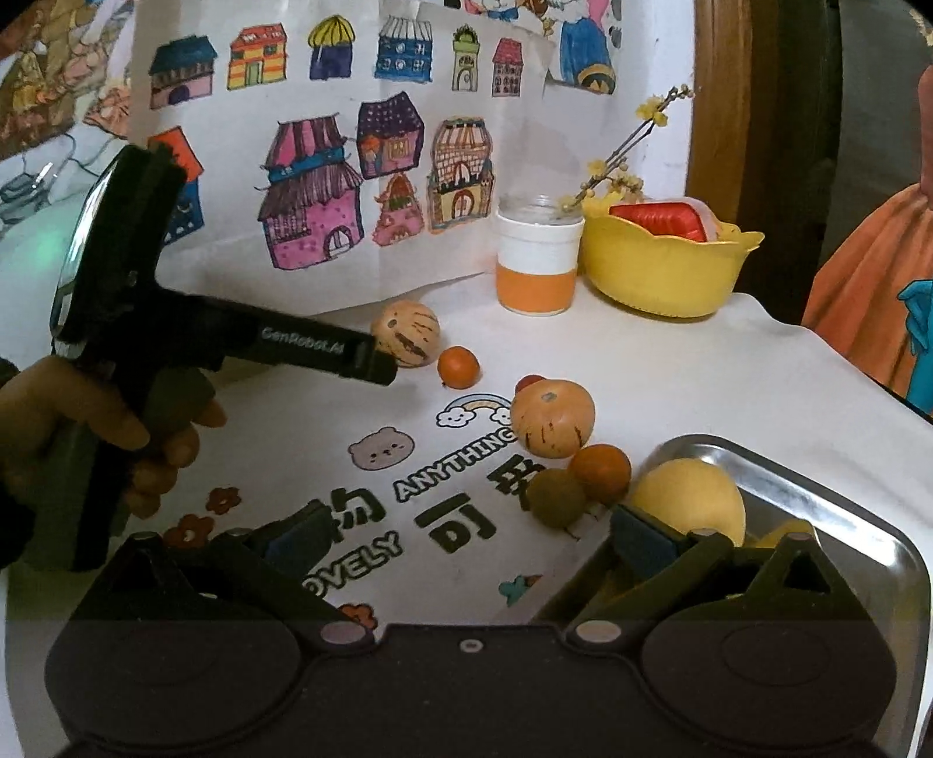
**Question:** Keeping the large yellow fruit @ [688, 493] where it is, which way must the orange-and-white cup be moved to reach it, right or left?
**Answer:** right

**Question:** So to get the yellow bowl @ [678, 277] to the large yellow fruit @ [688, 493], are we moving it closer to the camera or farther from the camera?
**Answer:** closer

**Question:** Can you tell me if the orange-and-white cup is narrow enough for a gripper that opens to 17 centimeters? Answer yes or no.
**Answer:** Yes.

